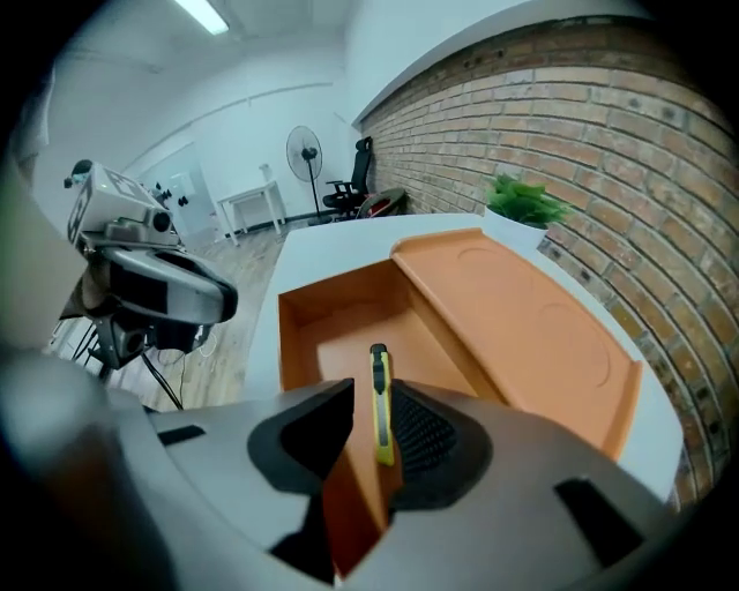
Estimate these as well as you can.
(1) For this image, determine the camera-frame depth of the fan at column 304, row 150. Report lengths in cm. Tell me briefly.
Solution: I'd estimate 198.0 centimetres.
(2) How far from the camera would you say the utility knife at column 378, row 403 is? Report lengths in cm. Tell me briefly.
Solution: Depth: 12.5 centimetres.
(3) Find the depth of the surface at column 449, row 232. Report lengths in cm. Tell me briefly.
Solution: 19.3 centimetres or so.
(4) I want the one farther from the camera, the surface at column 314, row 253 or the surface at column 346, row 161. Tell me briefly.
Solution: The surface at column 346, row 161, I'd say.
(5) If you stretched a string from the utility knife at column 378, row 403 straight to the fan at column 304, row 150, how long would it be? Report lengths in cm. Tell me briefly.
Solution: Just about 298.6 centimetres.
